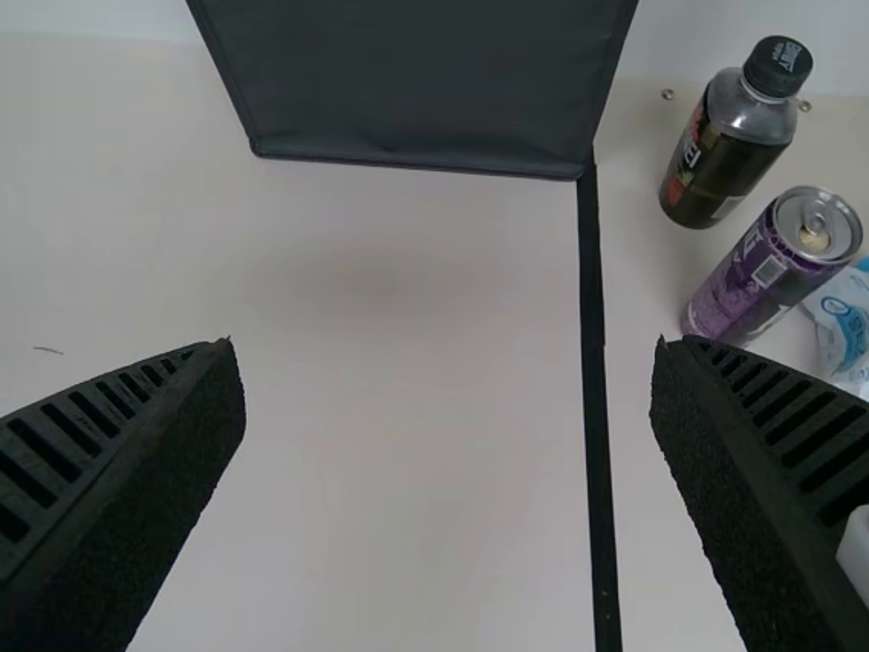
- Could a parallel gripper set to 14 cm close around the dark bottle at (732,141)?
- Yes
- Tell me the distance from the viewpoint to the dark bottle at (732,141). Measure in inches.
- That's 16.9 in.
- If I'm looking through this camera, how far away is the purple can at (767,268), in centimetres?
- Depth: 36.7 cm.
